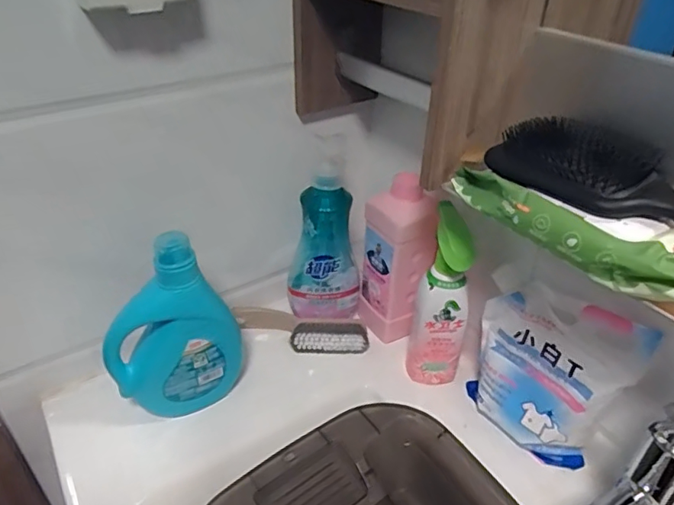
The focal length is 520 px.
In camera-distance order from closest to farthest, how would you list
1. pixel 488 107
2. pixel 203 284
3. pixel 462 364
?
pixel 488 107 → pixel 203 284 → pixel 462 364

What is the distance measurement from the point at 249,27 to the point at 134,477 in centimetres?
52.0

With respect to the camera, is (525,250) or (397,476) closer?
(525,250)

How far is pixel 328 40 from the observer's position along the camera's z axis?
2.098ft

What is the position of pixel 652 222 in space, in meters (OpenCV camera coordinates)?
(0.229, -0.022, 0.385)

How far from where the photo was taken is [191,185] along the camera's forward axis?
69.2 centimetres

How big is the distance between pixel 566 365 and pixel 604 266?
225mm

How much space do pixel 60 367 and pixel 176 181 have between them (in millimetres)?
278

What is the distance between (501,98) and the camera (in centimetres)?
49.8

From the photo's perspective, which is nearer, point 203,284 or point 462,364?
point 203,284

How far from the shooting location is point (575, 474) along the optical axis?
0.60m

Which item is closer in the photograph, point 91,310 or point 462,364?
point 91,310

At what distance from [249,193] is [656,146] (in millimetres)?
497

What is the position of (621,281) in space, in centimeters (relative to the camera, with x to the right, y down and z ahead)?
(19.3, 2.0, 35.9)

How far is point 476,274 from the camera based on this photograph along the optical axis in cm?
61.7

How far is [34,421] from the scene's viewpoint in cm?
65.6

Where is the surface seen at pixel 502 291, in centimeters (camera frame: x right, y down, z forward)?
(17.6, 4.1, 56.1)

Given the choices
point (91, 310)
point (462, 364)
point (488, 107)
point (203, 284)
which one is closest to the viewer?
point (488, 107)

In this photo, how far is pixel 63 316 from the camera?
627 millimetres

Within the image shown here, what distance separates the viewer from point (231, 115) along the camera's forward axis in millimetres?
641

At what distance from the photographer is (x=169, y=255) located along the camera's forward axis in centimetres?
53.9

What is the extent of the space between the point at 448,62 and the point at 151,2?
0.27 metres

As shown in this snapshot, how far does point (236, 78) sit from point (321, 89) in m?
0.12
